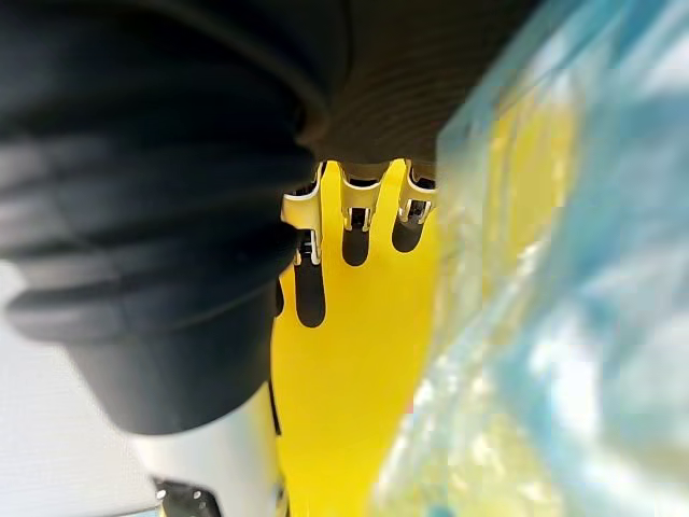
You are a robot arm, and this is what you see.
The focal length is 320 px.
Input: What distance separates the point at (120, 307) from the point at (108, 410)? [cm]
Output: It comes to 2.7 cm.
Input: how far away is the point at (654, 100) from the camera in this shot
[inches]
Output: Roughly 4.8 in.
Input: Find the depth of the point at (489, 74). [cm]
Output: It's about 6.3 cm away.
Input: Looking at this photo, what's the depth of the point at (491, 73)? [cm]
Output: About 6.3 cm from the camera.
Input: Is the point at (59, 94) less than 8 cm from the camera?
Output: yep
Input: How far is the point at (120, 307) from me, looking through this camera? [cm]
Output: About 5.1 cm.
